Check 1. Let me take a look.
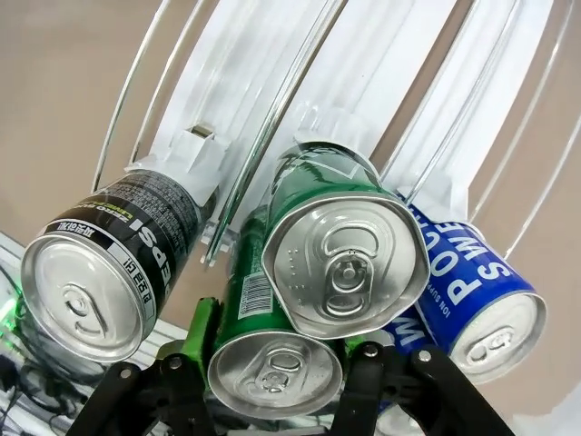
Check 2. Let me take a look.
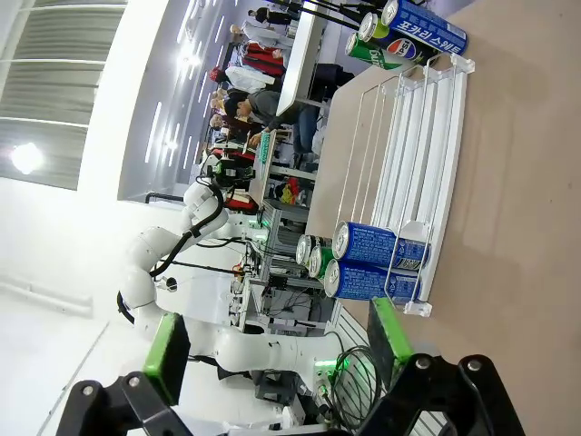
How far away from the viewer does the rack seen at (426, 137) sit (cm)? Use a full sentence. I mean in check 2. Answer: The rack seen at (426, 137) appears at a camera distance of 49.2 centimeters.
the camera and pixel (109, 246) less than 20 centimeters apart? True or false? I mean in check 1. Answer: True.
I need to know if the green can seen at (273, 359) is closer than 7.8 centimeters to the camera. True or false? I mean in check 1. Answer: False.
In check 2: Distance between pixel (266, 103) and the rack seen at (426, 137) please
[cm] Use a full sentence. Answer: A straight line from pixel (266, 103) to the rack seen at (426, 137) would be 262.4 centimeters long.
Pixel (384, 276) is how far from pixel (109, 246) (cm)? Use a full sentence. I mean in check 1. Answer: Measured in 3D, the distance from pixel (109, 246) to pixel (384, 276) is 8.4 centimeters.
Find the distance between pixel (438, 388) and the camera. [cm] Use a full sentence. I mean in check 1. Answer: The depth of pixel (438, 388) is 8.1 centimeters.
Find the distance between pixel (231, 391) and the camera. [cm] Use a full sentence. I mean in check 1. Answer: Seen from the camera, pixel (231, 391) lies at a depth of 11.4 centimeters.
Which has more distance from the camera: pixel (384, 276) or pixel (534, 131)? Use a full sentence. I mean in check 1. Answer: From the camera's viewpoint, the farther of pixel (534, 131) and pixel (384, 276) is pixel (534, 131).
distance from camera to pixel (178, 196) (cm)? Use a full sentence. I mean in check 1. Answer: The distance from the camera to pixel (178, 196) is 14.6 centimeters.
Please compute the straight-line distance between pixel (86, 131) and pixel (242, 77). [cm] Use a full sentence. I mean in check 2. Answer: The distance of pixel (86, 131) from pixel (242, 77) is about 221.9 centimeters.
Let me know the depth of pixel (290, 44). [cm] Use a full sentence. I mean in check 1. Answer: Along the camera's viewing axis, pixel (290, 44) is 18.7 centimeters out.
